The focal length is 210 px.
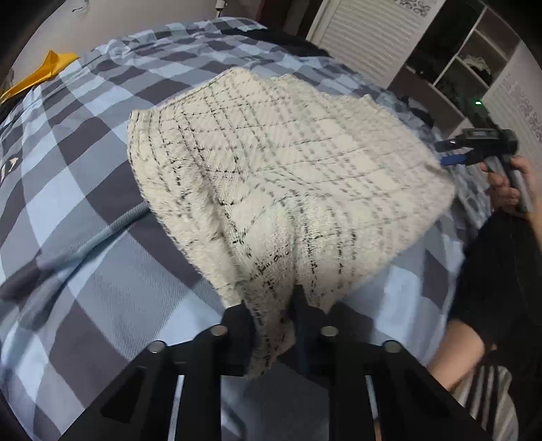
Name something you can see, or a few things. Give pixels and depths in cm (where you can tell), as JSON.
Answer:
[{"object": "louvered door", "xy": [366, 30]}, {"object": "blue-and-grey checked bedspread", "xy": [84, 169]}, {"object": "cream tweed garment", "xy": [288, 163], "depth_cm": 19.2}]

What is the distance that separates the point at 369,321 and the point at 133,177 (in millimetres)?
263

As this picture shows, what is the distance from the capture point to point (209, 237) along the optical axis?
12.4 cm

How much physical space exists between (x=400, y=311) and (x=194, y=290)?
19.7cm

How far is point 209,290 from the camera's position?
145 millimetres

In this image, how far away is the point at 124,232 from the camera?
0.141 metres

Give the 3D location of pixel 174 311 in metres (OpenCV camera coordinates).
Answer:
(-0.072, 0.054, 0.129)

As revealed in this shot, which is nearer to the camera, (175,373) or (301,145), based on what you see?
(175,373)

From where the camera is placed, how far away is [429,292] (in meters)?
0.206

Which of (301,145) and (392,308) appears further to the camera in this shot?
(301,145)

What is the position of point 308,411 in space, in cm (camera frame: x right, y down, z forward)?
(2.6, 13.7, 11.9)

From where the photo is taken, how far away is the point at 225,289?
0.117 meters

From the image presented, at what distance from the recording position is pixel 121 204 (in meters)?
0.149

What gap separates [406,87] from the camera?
1249mm

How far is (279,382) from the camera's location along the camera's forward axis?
127 mm

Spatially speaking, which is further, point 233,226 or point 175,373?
point 233,226

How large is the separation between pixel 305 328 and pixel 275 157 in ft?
0.515

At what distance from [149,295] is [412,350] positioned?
254 millimetres
